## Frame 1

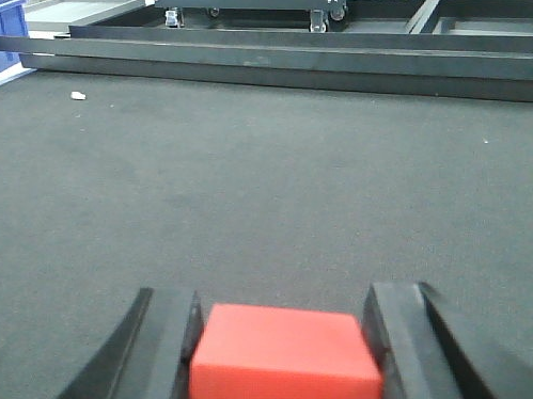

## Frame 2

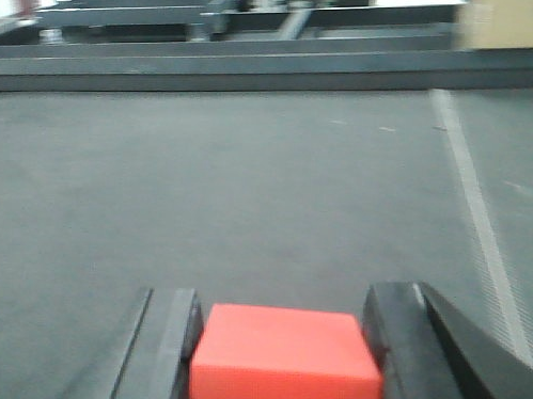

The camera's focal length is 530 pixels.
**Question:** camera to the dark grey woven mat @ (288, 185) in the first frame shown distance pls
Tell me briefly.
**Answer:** 72.2 cm from the camera.

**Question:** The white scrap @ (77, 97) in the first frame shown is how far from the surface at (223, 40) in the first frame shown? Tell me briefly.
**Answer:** I'd say 36.5 cm.

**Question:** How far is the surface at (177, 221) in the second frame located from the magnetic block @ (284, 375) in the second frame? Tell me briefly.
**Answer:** About 61.6 cm apart.

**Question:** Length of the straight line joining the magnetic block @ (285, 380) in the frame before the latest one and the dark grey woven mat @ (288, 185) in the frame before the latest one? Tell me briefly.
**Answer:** Close to 63.1 cm.

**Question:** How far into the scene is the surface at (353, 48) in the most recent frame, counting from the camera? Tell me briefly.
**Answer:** It's about 123.2 cm away.

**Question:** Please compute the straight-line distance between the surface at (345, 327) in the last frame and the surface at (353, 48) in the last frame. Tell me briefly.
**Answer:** Roughly 120.2 cm.

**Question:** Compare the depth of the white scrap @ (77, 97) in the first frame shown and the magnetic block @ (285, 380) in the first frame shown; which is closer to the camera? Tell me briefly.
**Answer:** The magnetic block, by the look of it.

